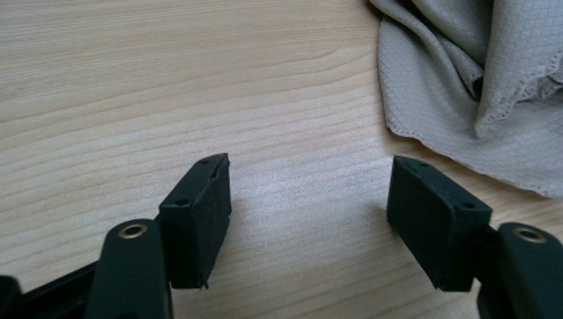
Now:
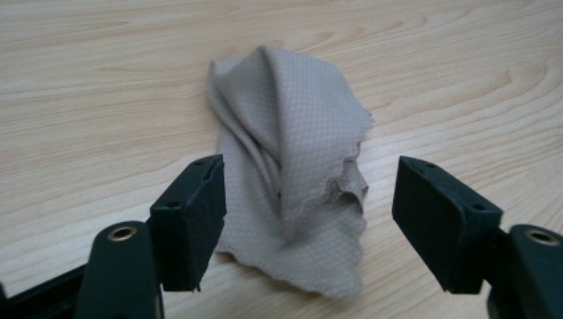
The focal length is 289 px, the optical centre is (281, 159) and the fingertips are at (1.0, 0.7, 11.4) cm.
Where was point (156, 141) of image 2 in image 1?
[308, 33]
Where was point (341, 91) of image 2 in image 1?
out of view
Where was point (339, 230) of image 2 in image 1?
[551, 132]
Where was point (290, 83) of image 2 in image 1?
out of view
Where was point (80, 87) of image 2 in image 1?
out of view
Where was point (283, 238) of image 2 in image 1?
[471, 136]
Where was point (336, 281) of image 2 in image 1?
[560, 183]
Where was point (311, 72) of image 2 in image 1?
out of view
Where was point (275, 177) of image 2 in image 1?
[467, 69]
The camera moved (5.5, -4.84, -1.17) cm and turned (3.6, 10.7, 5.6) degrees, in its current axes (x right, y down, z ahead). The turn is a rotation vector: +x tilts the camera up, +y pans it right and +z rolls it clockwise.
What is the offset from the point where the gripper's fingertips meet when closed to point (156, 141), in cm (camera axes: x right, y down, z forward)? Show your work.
In image 1: (308, 33)
Lens distortion: small
With the camera's turn undone = (308, 33) rotated by (-3.6, -10.7, -5.6) degrees = (243, 54)
Disparity in x = 243 - 156 = 87 px
Pixels from centre = 243 - 281 = -38 px
Depth = (focal length * move right - pixels from centre * move ahead) / disparity = (289 * 5.5 - (-38) * (-1.17)) / 87 = (1589.5 - 44.46) / 87 = 1545.04 / 87 = 17.8 cm
Right of the camera = (x - centre x) * depth / focal length = (156 - 281) * 17.8 / 289 = -7.7 cm
Down from the camera = (y - centre y) * depth / focal length = (141 - 159) * 17.8 / 289 = -1.1 cm
From the fingertips = (right, down, depth) - fingertips = (-7.7, -1.1, 17.8) - (1.0, 0.7, 11.4) = (-8.7, -1.8, 6.4) cm
If I closed now, would that point be between the fingertips? no
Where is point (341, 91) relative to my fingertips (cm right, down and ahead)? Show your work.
In image 1: out of view, so can't triangulate
Estimated depth ≈ 16.7 cm
Right of the camera = (x - centre x) * depth / focal length = (341 - 281) * 16.7 / 289 = 3.5 cm
Down from the camera = (y - centre y) * depth / focal length = (91 - 159) * 16.7 / 289 = -3.9 cm
From the fingertips = (right, down, depth) - fingertips = (3.5, -3.9, 16.7) - (1.0, 0.7, 11.4) = (2.5, -4.6, 5.3) cm
If I closed now, would that point be between the fingertips? no
